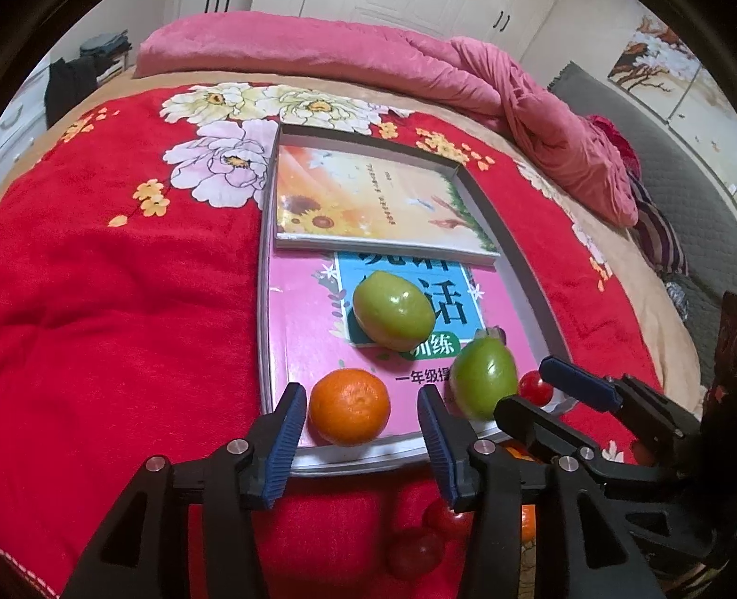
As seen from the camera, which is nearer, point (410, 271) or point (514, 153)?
point (410, 271)

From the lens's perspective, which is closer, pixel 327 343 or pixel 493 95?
pixel 327 343

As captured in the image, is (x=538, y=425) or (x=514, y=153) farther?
(x=514, y=153)

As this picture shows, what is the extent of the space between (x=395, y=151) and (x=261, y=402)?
29.7 cm

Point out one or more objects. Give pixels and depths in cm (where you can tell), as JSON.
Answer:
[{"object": "orange", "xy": [349, 407], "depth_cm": 12.2}, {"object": "sunflower cover", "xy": [371, 205], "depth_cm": 24.3}, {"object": "cherry tomato", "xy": [535, 387], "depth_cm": 17.7}, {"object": "silver tray", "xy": [265, 323]}]

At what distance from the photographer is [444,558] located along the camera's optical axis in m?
0.118

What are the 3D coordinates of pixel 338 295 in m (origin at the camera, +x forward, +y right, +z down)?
(0.190, -0.020, -0.002)

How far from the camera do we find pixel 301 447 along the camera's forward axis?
0.419 feet

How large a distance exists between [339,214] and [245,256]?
8.0cm

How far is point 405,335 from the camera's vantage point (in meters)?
0.159

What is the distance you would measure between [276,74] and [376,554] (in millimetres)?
720

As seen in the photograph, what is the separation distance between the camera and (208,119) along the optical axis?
0.253 metres

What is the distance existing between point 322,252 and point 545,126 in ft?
2.120

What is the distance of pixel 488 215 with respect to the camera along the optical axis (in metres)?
0.293

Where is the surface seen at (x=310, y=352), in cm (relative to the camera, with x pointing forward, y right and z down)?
(16.3, -3.3, 3.1)

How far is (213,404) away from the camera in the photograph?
12.9 centimetres

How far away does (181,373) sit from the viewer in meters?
0.132

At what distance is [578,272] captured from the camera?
1.070ft
